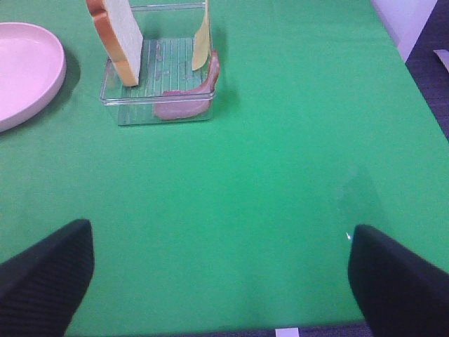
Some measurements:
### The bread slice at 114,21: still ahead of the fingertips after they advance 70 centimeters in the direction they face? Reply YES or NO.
NO

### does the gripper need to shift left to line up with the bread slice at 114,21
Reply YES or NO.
YES

